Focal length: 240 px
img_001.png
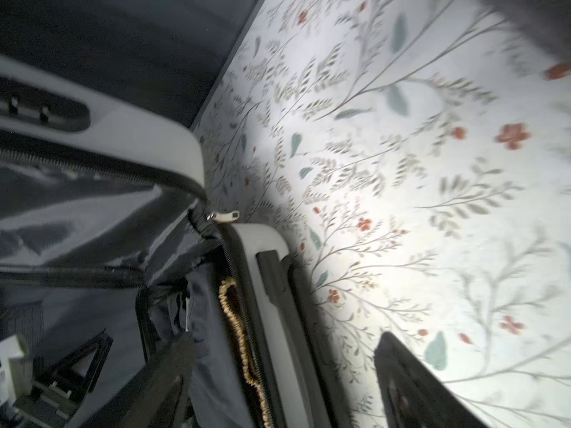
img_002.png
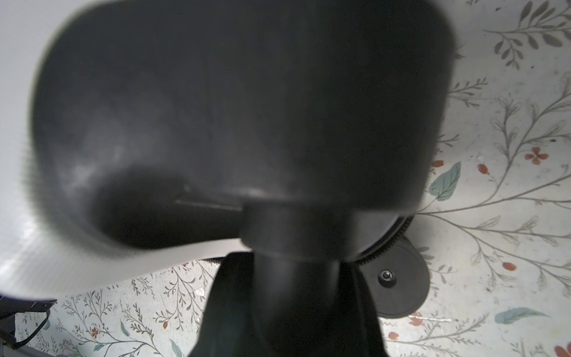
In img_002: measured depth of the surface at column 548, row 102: 17 cm
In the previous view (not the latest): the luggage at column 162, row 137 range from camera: 24 cm
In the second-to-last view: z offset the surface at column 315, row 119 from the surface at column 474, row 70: 11 cm
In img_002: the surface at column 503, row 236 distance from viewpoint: 18 cm
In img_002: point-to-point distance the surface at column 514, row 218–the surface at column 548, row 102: 8 cm
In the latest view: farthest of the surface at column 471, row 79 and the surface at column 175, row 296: the surface at column 175, row 296
